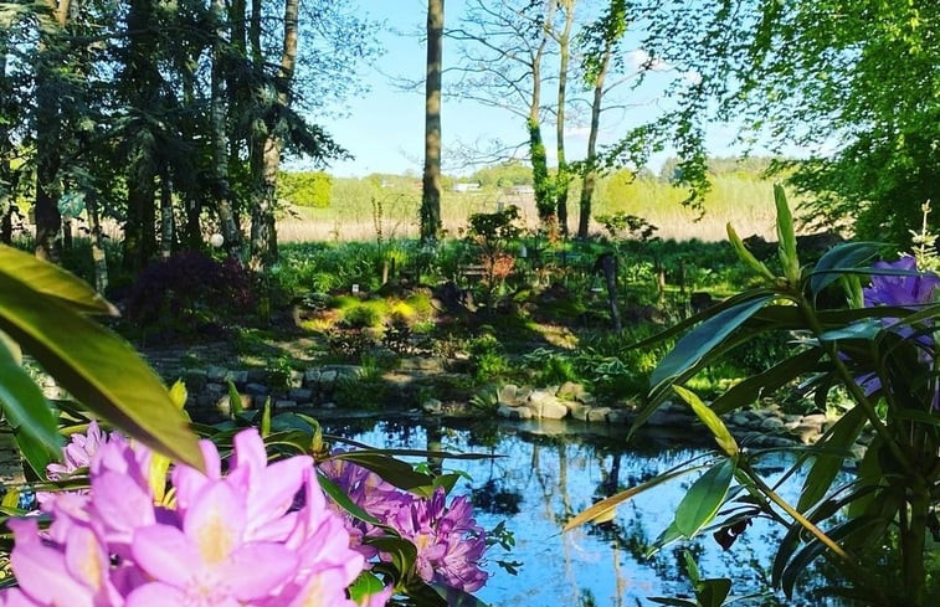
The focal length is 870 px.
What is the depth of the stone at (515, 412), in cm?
766.0
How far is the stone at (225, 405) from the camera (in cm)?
776.2
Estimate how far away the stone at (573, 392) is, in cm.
801.6
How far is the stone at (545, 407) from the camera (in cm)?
777.3
